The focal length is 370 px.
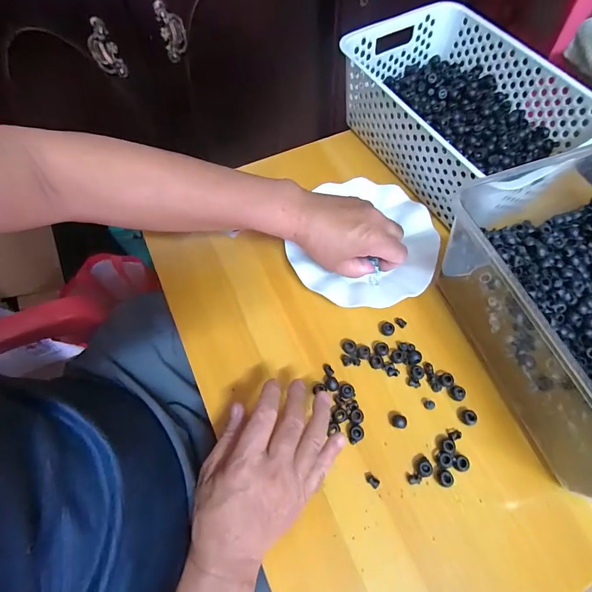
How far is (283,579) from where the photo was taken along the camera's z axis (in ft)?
1.034

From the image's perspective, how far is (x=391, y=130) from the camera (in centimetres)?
46.7

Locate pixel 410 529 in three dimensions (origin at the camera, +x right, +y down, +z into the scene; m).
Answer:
(0.107, 0.217, 0.326)

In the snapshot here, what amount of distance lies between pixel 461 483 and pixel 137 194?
0.405 m

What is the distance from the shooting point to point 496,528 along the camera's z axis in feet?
1.049

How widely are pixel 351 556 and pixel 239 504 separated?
0.123 meters

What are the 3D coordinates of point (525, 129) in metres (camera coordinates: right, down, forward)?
(0.313, -0.225, 0.486)

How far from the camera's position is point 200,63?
759 millimetres

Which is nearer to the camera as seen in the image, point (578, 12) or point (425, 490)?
point (425, 490)

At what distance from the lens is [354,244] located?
14.62 inches

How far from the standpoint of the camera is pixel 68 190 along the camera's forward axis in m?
0.317

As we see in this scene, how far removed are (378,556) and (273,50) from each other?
0.849 metres

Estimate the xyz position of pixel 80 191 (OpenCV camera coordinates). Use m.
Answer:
(-0.180, -0.087, 0.320)

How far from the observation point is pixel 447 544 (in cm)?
31.9

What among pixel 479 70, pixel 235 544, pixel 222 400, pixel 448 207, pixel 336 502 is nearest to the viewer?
pixel 235 544

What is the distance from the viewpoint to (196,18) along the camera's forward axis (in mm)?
674

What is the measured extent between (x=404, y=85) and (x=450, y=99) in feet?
0.235

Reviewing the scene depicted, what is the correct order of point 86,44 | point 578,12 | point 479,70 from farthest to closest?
point 578,12
point 86,44
point 479,70

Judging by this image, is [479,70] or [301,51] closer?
[479,70]

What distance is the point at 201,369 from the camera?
41.3cm

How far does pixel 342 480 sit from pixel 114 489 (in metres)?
0.195

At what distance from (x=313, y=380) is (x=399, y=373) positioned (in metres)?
0.094

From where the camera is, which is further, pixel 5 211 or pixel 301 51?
pixel 301 51
